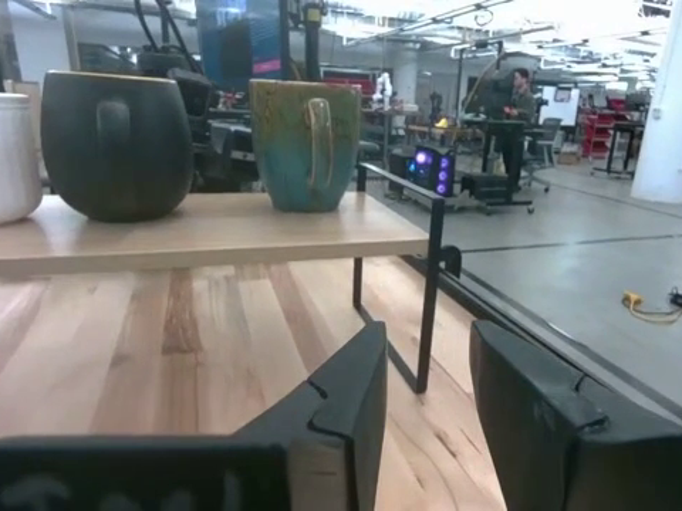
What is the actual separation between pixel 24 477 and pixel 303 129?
1.214 ft

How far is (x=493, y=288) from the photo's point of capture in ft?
9.203

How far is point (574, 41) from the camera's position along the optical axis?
4.561 meters

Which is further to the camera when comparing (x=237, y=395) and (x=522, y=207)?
(x=522, y=207)

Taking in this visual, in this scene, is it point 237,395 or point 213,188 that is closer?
point 237,395

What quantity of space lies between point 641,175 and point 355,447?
6.105m

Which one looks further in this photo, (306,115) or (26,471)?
(306,115)

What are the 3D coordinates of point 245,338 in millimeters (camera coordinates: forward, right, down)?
(501, -101, 89)

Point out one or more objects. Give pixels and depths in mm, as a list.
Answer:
- shelf (169, 229): 363 mm

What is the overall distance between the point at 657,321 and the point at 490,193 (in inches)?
89.60

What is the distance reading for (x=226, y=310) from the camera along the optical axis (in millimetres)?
563

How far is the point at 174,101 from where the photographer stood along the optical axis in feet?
1.181

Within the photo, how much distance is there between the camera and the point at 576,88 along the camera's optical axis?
486.2 cm

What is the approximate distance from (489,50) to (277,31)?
4327 millimetres

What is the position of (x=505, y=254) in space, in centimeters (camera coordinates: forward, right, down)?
(340.5, 125.3, -0.6)

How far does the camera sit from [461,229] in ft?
13.066

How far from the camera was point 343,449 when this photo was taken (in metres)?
0.056

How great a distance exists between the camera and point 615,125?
515.9 cm
